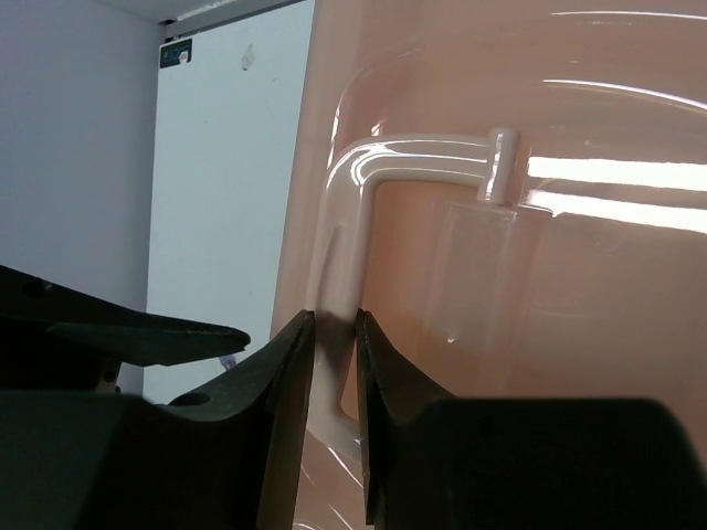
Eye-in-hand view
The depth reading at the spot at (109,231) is 29.9 inches.
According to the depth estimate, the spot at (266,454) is 2.5 inches from the camera.
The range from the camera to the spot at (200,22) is 24.9 inches.
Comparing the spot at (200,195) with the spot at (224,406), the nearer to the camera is the spot at (224,406).
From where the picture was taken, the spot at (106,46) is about 27.4 inches away.
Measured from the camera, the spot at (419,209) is 5.5 inches away.
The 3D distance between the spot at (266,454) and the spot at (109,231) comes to 32.2 inches.
